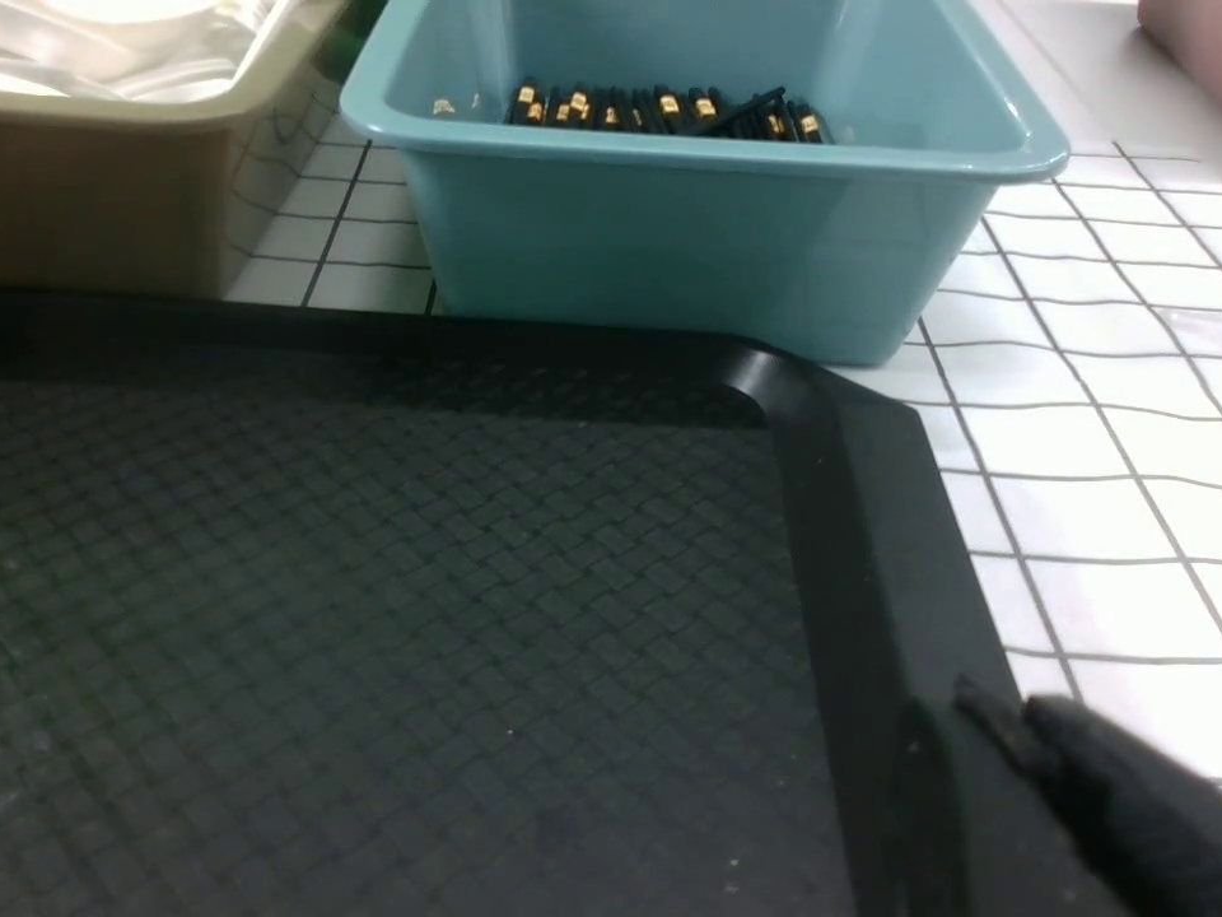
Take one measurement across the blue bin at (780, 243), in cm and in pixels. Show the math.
Real span ≈ 20.2 cm
Opposite edges: (407, 182), (1031, 182)
Apparent span = 1031 - 407 = 624 px
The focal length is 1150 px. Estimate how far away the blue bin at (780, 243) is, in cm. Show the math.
Distance from the camera = focal length * real span / apparent span = 1150 * 20.2 / 624 = 37.2 cm
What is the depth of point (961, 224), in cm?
38.8
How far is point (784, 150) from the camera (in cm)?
36.8
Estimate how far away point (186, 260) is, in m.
0.428
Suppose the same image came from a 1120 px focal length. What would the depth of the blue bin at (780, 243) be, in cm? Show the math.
Distance from the camera = focal length * real span / apparent span = 1120 * 20.2 / 624 = 36.3 cm
